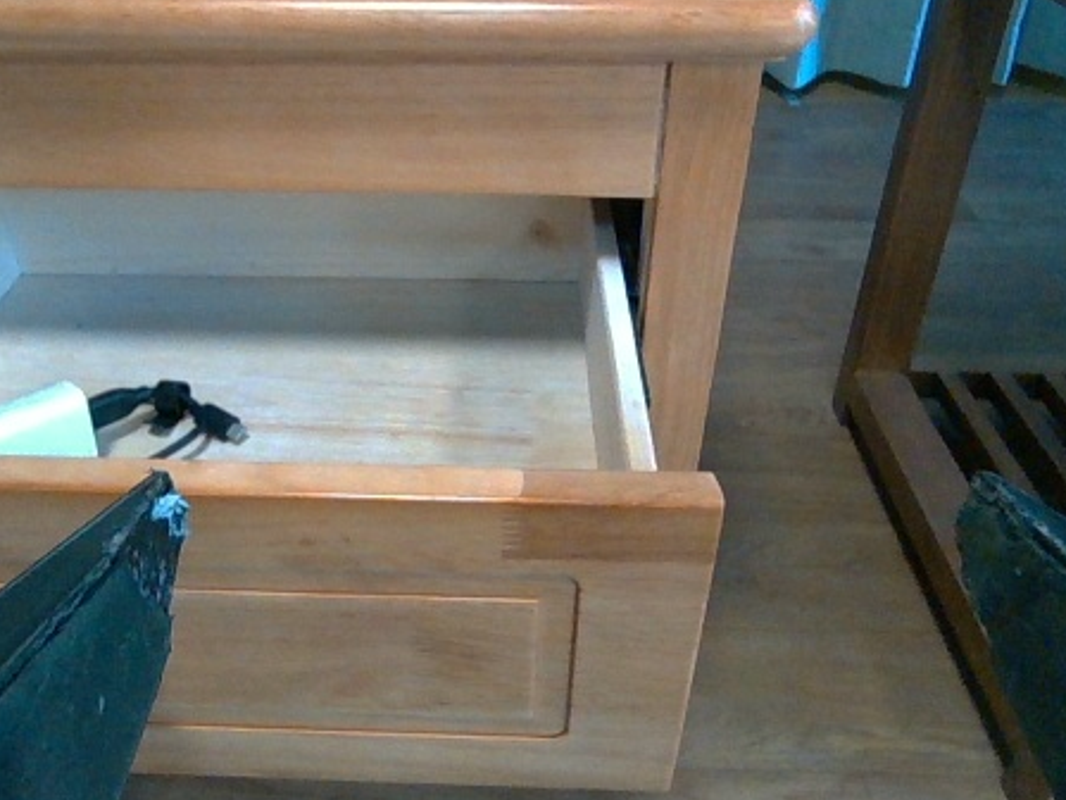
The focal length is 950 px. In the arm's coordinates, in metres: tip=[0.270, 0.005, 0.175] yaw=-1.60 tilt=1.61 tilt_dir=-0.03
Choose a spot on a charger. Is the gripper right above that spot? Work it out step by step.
Charger: at (46, 420)
Where the gripper would land: below the image
Error right in the image ≈ -0.193 m
Error up in the image ≈ 0.245 m
Image right, in the arm's axes = (cos(yaw), sin(yaw)) = (cos(-1.60), sin(-1.60)) = (-0.029, -1.000)
Image up, in the arm's axes = (-sin(yaw), cos(yaw)) = (1.000, -0.029)
Move = error right × image right + error up × image up = -0.193 × (-0.029, -1.000) + 0.245 × (1.000, -0.029) = (0.251, 0.186) m
Target = tip + move = (0.270, 0.005) + (0.251, 0.186) = (0.521, 0.191) m
Length of the move = √(0.251² + 0.186²) = 0.312 m
Lined up (within 0.02 m)? 0.312 ≥ 0.02, so no
